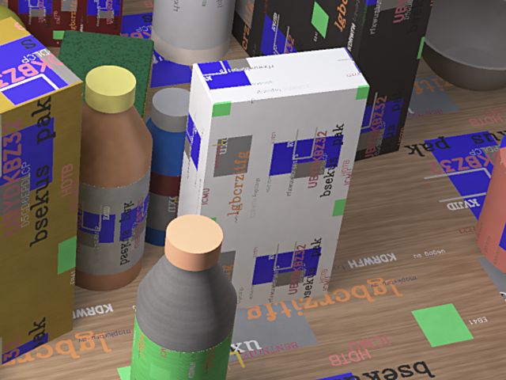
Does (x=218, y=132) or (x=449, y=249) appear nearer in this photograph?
(x=218, y=132)

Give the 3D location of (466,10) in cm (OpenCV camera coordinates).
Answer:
(17.6, -14.8, 119.0)

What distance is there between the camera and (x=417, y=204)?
1041 mm

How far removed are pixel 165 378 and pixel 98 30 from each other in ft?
1.338

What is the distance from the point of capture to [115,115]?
2.833ft

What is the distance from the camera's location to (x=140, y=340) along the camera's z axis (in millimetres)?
796

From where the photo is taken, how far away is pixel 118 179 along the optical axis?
87.8cm

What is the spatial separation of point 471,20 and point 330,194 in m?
0.354

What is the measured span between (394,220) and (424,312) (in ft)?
0.296

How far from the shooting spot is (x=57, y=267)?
86.2 centimetres

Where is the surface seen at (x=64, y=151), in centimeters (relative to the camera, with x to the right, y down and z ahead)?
(-10.5, -2.1, 80.5)

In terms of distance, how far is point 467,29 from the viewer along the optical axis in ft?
3.915

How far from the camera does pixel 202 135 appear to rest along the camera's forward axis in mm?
844

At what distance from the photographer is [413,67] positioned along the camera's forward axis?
103.1 centimetres

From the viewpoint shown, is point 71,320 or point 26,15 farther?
point 26,15

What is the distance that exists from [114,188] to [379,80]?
237 millimetres

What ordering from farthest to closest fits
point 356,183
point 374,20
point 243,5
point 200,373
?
1. point 243,5
2. point 356,183
3. point 374,20
4. point 200,373

